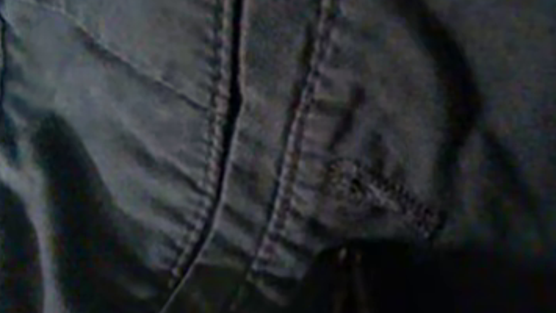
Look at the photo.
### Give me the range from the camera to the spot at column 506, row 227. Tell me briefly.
About 8.3 cm.

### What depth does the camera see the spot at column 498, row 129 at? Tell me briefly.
It's 8.1 cm away.

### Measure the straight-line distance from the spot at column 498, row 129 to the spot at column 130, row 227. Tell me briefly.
10.5 cm or so.

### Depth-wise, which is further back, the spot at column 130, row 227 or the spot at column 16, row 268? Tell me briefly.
The spot at column 16, row 268 is the farther one.

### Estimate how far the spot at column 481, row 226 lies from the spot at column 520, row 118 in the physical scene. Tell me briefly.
Roughly 2.0 cm in a straight line.

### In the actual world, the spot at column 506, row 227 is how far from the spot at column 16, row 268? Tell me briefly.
My estimate is 15.3 cm.

